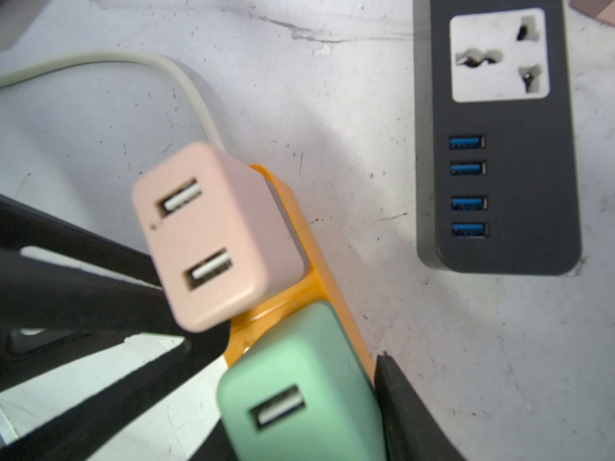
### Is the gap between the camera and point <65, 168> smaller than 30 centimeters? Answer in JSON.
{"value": true}

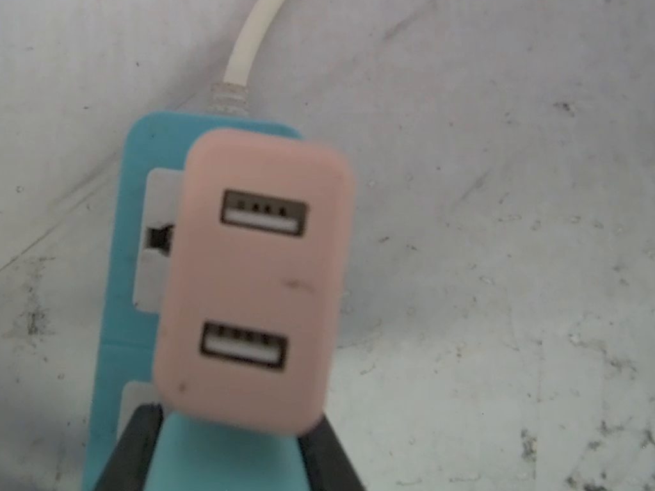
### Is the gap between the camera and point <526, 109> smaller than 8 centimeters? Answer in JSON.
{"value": false}

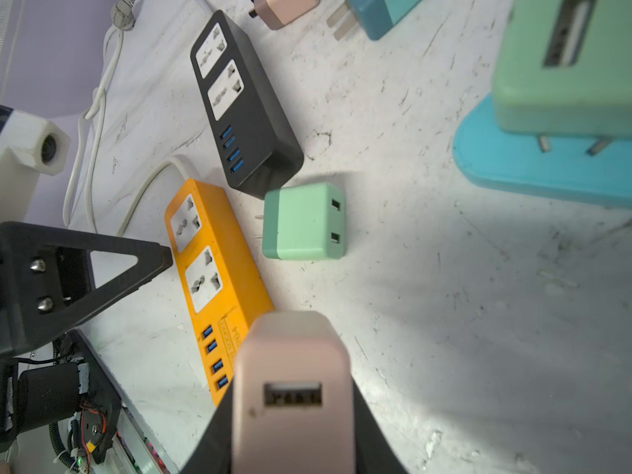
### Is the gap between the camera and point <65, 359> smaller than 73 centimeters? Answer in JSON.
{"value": true}

